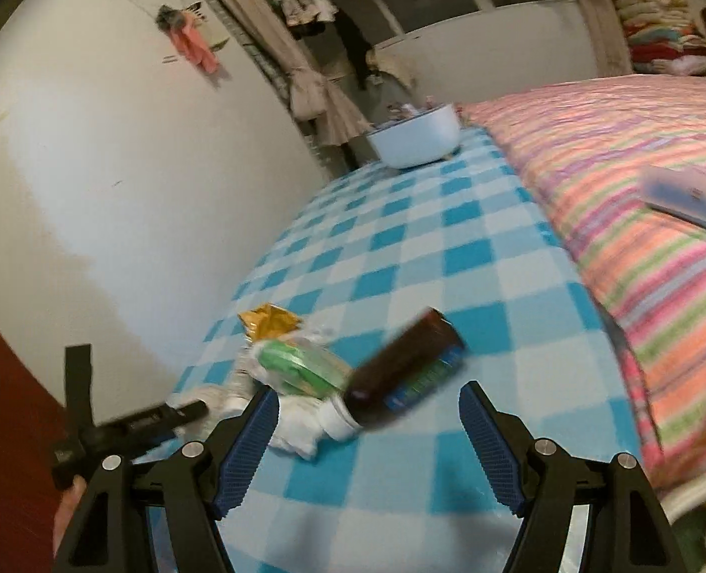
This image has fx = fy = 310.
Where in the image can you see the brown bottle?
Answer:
(403, 367)
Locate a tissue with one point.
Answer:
(299, 421)
